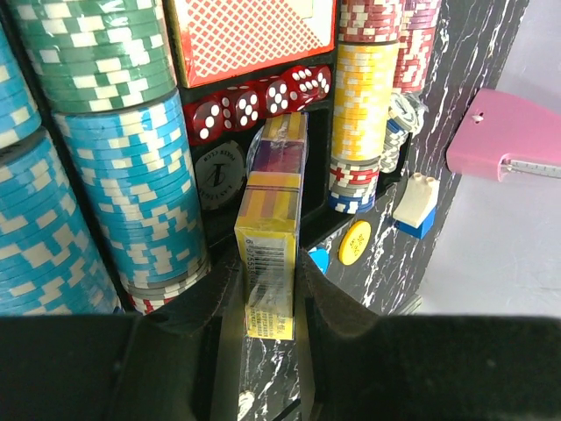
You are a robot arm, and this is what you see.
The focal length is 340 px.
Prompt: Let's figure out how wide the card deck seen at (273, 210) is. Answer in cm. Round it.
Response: 2

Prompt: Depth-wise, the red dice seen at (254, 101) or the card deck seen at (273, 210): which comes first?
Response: card deck

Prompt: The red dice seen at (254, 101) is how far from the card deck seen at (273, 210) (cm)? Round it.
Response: 6

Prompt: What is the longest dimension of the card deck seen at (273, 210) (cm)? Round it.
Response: 10

